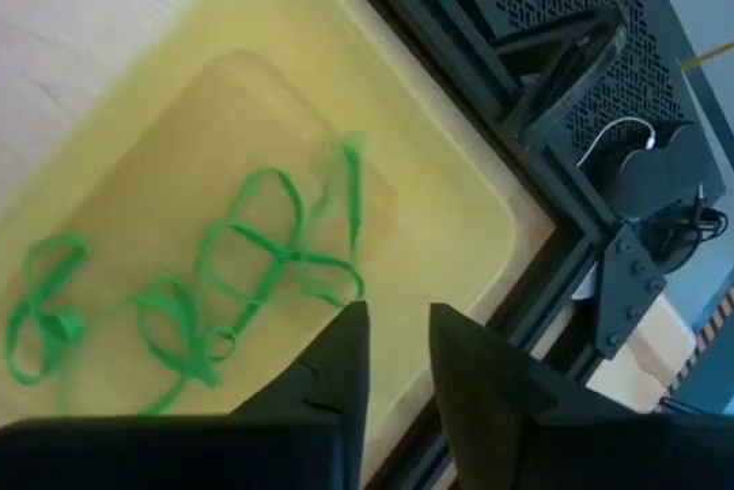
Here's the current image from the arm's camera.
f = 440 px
The sideways correction needed to align the end effector with the yellow basket at (x=125, y=178) is 10cm to the left.
The camera is separated from the yellow basket at (x=125, y=178) by 17cm.
In the end effector's frame, the yellow basket at (x=125, y=178)'s up/down displacement from the approach line is 2cm up.
